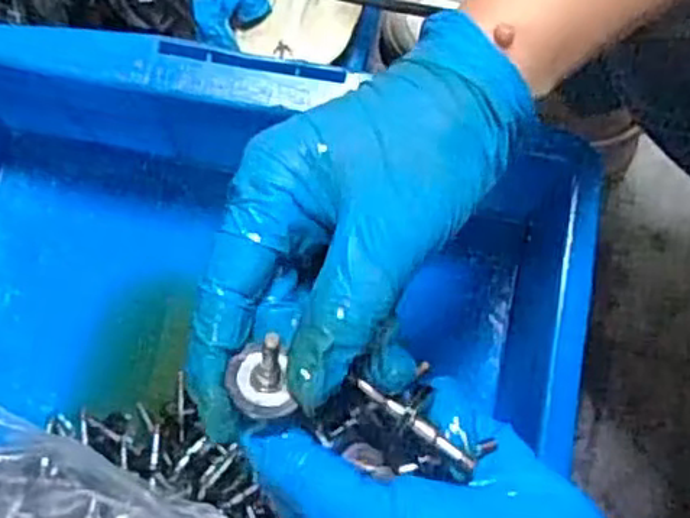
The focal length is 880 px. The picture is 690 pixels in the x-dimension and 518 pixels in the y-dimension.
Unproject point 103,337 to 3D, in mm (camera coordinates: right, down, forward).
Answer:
(-147, 48, 535)

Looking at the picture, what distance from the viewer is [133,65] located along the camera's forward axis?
1.426 ft

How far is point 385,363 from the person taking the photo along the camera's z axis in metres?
0.28

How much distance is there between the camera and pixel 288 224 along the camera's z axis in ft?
0.84

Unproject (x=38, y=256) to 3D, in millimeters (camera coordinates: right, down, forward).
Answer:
(-185, -1, 530)

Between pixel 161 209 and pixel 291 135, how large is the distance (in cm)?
29.4

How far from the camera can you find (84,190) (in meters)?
0.54

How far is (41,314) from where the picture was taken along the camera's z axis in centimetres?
52.9

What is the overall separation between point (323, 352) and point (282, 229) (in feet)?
0.12

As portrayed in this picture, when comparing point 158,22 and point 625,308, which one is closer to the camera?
point 158,22

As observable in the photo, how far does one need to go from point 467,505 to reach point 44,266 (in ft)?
1.14

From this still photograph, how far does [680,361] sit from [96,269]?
1.609 ft

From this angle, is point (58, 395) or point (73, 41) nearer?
point (73, 41)

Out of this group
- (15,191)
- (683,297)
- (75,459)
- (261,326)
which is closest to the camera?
(261,326)

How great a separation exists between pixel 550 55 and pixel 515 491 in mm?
137

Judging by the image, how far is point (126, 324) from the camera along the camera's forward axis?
1.764 ft

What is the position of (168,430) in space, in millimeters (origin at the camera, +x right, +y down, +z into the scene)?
(-101, 99, 505)

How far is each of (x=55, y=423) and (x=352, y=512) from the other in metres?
0.31

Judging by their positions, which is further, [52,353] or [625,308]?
[625,308]

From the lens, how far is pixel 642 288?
0.76 metres

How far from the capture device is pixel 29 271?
52.8cm

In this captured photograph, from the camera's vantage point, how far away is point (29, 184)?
52.4 centimetres

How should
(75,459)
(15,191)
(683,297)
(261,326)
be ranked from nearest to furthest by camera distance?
(261,326) < (75,459) < (15,191) < (683,297)
